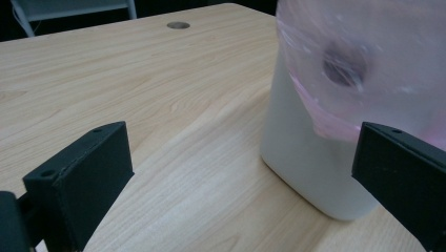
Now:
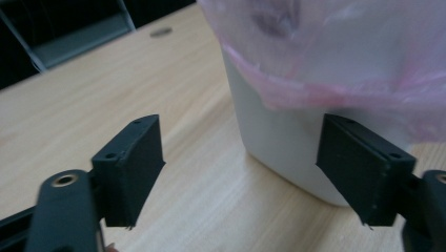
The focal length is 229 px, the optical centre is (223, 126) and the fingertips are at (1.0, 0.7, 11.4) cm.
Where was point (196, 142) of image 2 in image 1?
[213, 141]
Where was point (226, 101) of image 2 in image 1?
[243, 109]
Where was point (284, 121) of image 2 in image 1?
[317, 143]
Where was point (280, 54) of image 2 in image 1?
[338, 99]
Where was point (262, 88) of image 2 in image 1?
[319, 119]
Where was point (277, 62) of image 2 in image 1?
[334, 102]
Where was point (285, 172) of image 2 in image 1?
[297, 184]
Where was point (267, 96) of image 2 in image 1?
[322, 125]
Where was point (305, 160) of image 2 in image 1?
[328, 178]
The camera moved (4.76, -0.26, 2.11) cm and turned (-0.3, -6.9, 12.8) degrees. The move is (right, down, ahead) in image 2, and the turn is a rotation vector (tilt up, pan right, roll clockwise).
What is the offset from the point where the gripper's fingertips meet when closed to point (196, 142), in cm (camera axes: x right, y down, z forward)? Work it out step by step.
Match in image 1: (213, 141)
Lens distortion: small
Without the rotation = (213, 141) rotated by (0.3, 6.9, -12.8) degrees = (244, 139)
Parallax in x = 244 - 196 = 48 px
Pixels from centre = 244 - 223 = 21 px
Depth = (focal length × move right - pixels from centre × move ahead) / parallax = (229 × 4.76 - 21 × 2.11) / 48 = (1090.04 - 44.31) / 48 = 1045.73 / 48 = 21.8 cm
Right of the camera = (x - centre x) × depth / focal length = (196 - 223) × 21.8 / 229 = -2.6 cm
Down from the camera = (y - centre y) × depth / focal length = (142 - 126) × 21.8 / 229 = 1.5 cm
From the fingertips = (right, down, depth) - fingertips = (-2.6, 1.5, 21.8) - (1.0, 0.7, 11.4) = (-3.6, 0.8, 10.4) cm
Would the fingertips close on that exact spot? no
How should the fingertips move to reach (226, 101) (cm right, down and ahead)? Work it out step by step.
Match in image 1: (243, 109)
Lens distortion: small
Without the rotation = (243, 109) rotated by (0.3, 6.9, -12.8) degrees = (266, 100)
Parallax in x = 266 - 226 = 40 px
Pixels from centre = 266 - 223 = 43 px
Depth = (focal length × move right - pixels from centre × move ahead) / parallax = (229 × 4.76 - 43 × 2.11) / 40 = (1090.04 - 90.73) / 40 = 999.31 / 40 = 25.0 cm
Right of the camera = (x - centre x) × depth / focal length = (226 - 223) × 25.0 / 229 = 0.3 cm
Down from the camera = (y - centre y) × depth / focal length = (101 - 126) × 25.0 / 229 = -2.7 cm
From the fingertips = (right, down, depth) - fingertips = (0.3, -2.7, 25.0) - (1.0, 0.7, 11.4) = (-0.7, -3.4, 13.6) cm
Would the fingertips close on that exact spot? no
